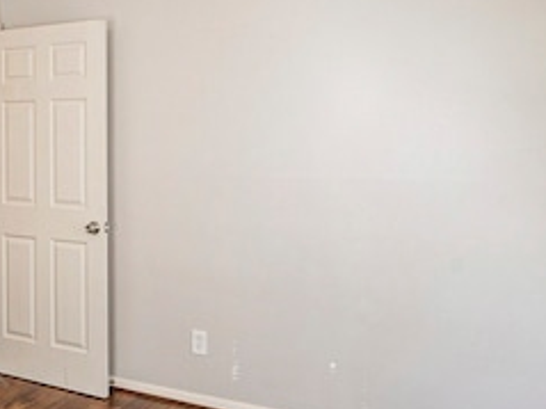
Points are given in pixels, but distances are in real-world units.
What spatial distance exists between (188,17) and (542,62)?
1.65 m

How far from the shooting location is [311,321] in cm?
323

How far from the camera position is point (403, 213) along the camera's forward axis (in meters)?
3.06

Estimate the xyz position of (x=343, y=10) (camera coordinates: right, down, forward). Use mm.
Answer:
(318, -940, 3031)

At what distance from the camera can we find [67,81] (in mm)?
3302

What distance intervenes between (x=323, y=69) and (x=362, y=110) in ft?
0.89

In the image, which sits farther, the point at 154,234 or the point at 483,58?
the point at 154,234

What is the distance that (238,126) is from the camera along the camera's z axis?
3.23m

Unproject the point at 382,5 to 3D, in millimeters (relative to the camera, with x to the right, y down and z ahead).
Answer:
(486, -938, 2986)

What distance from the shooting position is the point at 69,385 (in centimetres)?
346

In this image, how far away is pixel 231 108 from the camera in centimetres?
323

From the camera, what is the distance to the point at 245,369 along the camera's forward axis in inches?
132

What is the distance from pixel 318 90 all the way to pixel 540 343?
143cm

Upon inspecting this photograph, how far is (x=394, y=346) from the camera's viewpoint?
123 inches

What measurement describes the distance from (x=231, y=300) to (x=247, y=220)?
0.43 m

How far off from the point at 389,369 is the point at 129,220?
151 cm

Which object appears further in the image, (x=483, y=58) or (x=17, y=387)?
(x=17, y=387)

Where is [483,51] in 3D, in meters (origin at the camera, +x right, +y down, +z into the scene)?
(0.88, -0.68, 2.90)

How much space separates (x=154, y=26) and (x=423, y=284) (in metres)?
1.88

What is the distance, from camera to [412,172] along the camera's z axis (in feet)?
9.94
